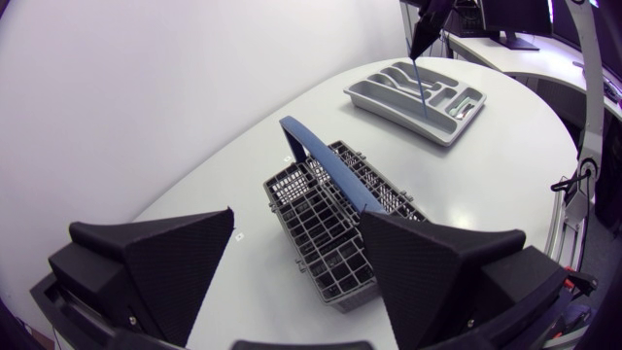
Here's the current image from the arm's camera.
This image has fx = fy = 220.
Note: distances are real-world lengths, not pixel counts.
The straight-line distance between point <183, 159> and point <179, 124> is 124 mm.
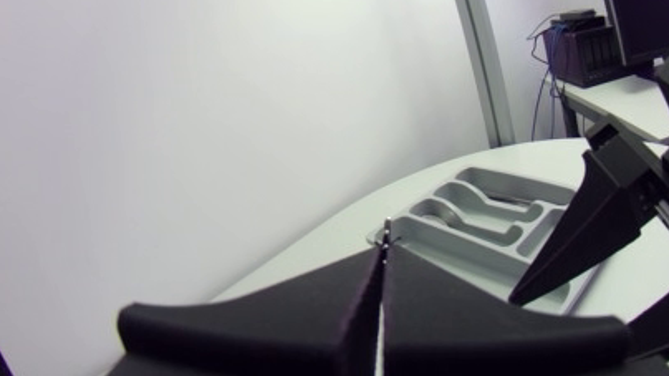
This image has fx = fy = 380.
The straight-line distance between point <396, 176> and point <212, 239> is 528 mm.
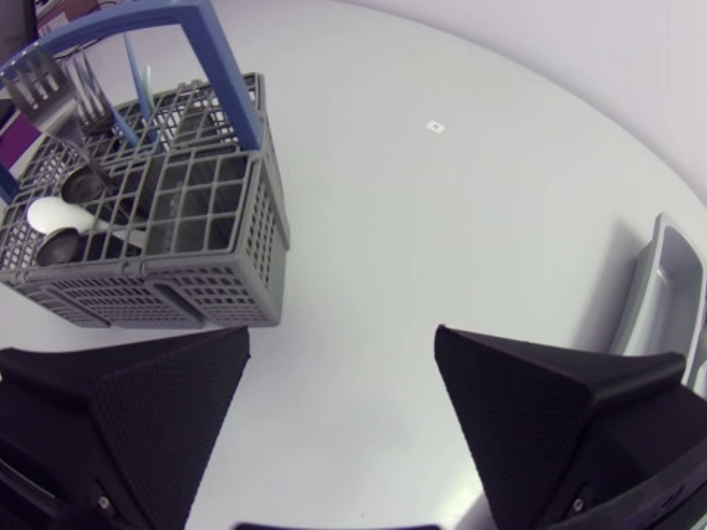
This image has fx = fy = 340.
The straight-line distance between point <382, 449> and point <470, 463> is 66 mm.
